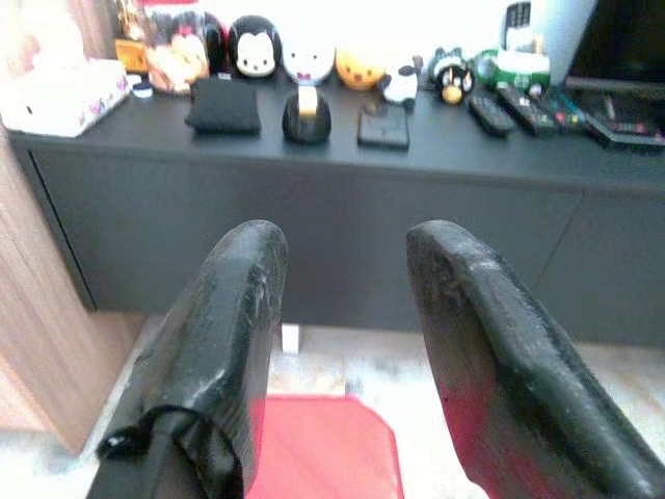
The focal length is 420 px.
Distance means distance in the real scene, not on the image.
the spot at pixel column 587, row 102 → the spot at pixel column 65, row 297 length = 97.4 cm
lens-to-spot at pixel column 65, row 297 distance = 69.0 cm
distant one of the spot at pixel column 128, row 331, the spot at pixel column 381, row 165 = The spot at pixel column 128, row 331
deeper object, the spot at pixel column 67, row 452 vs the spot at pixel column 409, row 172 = The spot at pixel column 67, row 452
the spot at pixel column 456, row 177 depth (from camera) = 56.6 cm
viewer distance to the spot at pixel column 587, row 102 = 75.8 cm
